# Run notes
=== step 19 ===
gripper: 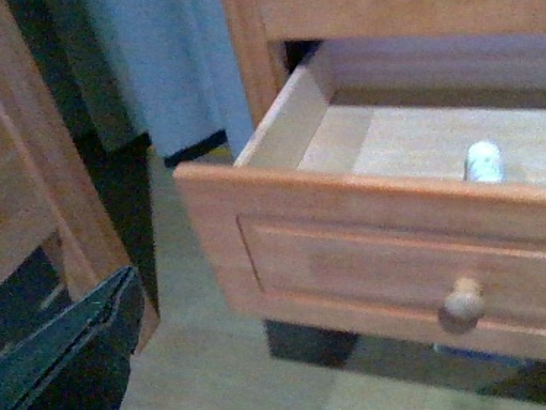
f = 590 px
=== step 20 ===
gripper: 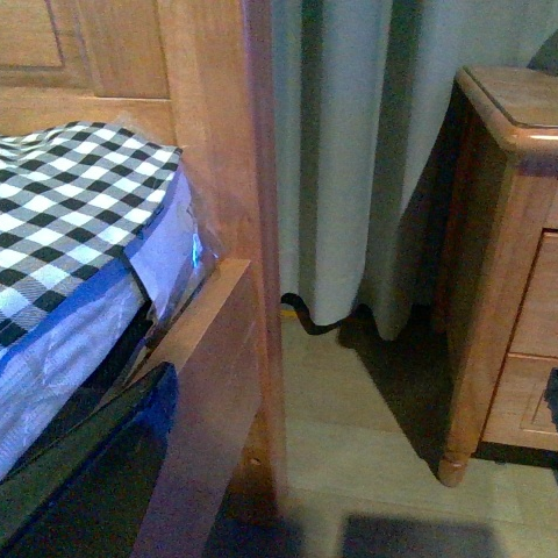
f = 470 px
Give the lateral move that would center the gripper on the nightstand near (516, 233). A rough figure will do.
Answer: Maybe 171 millimetres to the right.
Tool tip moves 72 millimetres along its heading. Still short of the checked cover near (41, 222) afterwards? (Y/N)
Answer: Y.
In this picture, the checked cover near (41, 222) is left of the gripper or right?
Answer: Easy: left.
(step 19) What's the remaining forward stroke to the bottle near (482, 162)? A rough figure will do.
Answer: I'd say 291 millimetres.
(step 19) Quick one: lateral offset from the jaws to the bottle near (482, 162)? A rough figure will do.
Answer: Around 109 millimetres to the right.
